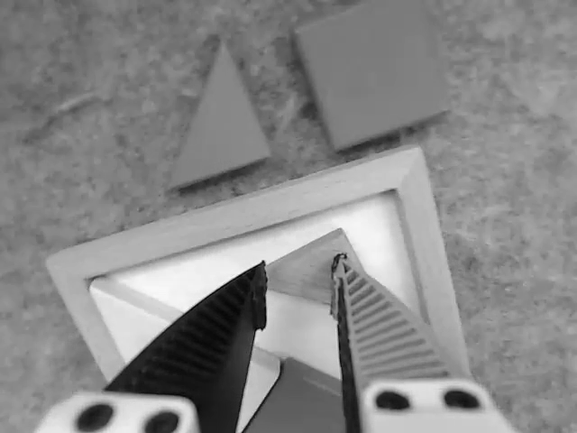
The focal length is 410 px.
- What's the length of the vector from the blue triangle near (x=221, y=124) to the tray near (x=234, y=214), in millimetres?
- Approximately 27 millimetres
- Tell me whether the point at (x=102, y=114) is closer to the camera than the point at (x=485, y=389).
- Yep
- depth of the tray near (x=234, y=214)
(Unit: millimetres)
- Approximately 123 millimetres
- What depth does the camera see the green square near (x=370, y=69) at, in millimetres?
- Approximately 109 millimetres
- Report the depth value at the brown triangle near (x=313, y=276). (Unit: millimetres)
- Approximately 132 millimetres
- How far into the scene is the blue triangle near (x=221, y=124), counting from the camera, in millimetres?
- Approximately 115 millimetres
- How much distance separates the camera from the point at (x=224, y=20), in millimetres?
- Approximately 115 millimetres
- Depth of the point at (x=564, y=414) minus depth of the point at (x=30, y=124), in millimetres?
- Approximately 29 millimetres
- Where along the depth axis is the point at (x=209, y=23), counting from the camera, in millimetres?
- Approximately 115 millimetres
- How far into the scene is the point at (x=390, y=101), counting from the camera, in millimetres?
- Approximately 111 millimetres
